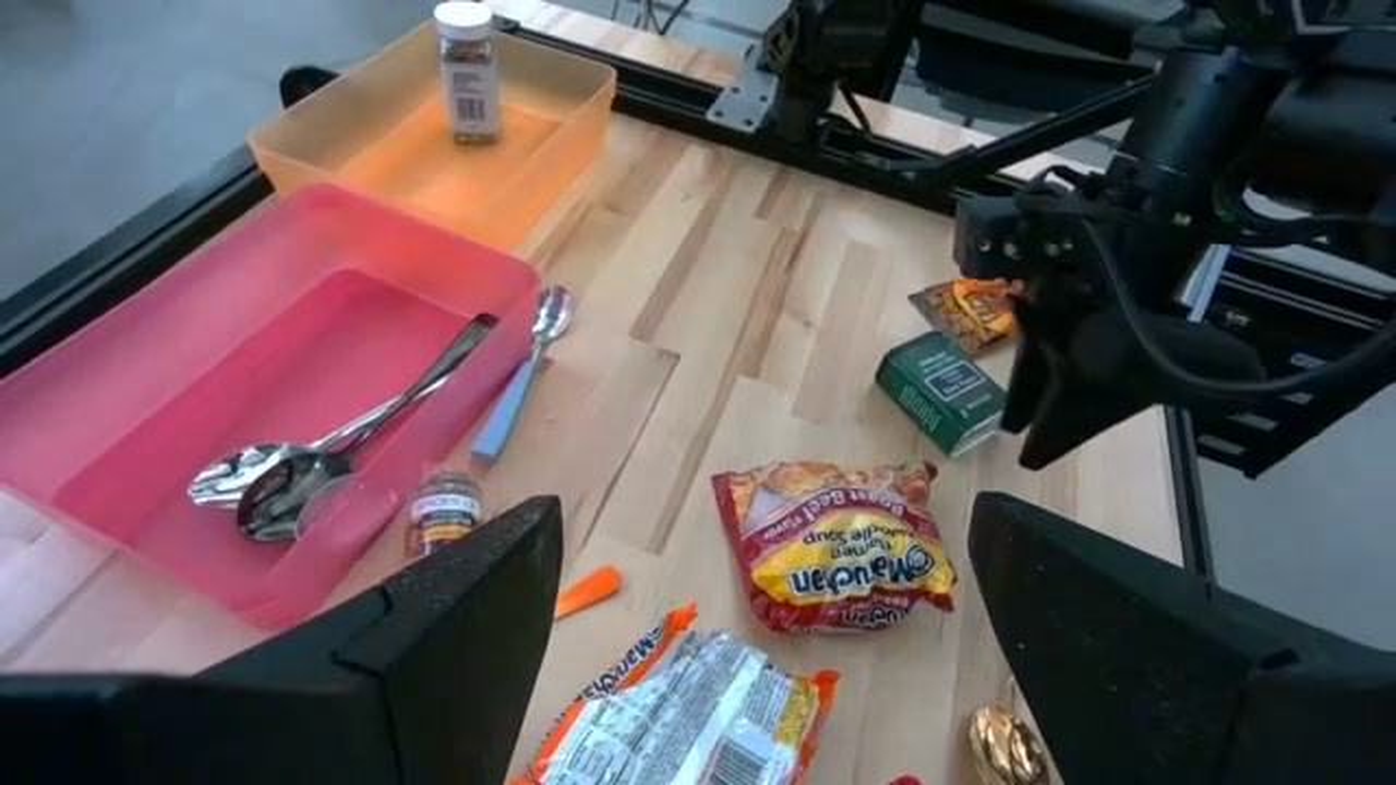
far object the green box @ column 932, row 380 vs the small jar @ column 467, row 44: The small jar.
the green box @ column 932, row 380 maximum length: 8.5 centimeters.
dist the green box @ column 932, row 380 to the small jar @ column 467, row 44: 45.5 centimeters.
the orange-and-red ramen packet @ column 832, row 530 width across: 11.4 centimeters.
